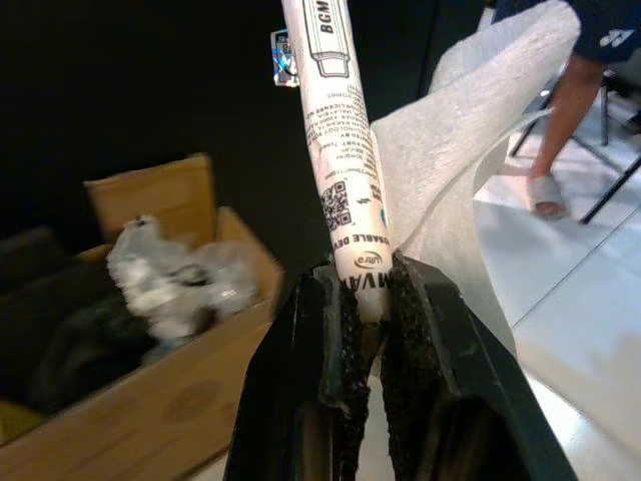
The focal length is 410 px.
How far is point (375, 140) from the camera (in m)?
0.123
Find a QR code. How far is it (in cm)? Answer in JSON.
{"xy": [335, 197], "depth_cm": 9.8}
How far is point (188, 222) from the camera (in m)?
0.586
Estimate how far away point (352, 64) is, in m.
0.116
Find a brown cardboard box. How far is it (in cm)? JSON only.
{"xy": [163, 420], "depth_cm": 51.8}
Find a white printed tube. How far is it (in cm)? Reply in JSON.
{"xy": [344, 150], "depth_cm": 10.2}
